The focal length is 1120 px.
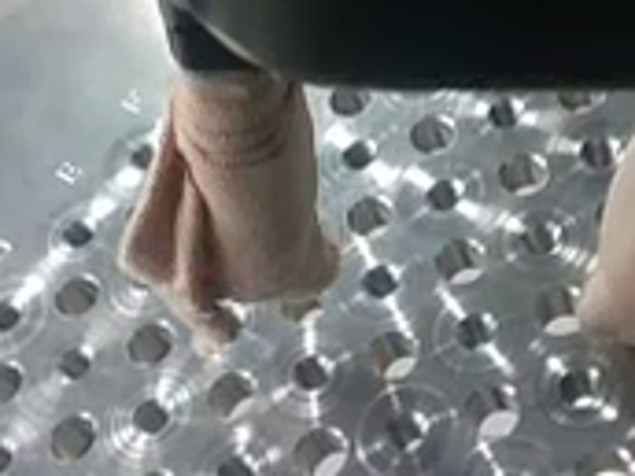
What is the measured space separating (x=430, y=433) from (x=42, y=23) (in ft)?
0.45

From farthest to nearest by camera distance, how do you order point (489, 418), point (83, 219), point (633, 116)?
1. point (83, 219)
2. point (633, 116)
3. point (489, 418)

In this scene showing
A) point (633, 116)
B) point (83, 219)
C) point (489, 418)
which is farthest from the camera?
point (83, 219)

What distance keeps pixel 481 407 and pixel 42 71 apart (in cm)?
12.9

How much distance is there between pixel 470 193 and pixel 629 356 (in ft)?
0.14

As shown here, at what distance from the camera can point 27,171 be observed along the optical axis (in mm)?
234

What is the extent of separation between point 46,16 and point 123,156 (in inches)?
1.98

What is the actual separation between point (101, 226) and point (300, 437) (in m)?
0.06

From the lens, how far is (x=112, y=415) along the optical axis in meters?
0.20

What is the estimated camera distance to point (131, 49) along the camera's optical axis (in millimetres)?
244

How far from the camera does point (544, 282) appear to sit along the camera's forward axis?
18.4 centimetres

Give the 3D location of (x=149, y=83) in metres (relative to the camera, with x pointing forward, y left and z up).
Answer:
(0.237, 0.035, 0.032)

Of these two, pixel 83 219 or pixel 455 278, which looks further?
pixel 83 219

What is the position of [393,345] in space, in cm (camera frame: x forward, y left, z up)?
(18.7, -1.3, -1.8)

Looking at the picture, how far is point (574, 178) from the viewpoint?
0.632 ft

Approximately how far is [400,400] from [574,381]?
0.03 metres

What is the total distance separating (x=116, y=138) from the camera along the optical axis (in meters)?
0.23

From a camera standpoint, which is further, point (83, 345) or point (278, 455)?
point (83, 345)

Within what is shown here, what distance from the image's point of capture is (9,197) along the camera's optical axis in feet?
0.76

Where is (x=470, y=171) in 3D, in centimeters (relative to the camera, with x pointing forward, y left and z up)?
(20.0, -2.8, 1.2)

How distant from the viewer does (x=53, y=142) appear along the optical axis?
23.6cm

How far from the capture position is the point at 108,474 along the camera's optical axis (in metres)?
0.19

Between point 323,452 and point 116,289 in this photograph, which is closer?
point 323,452
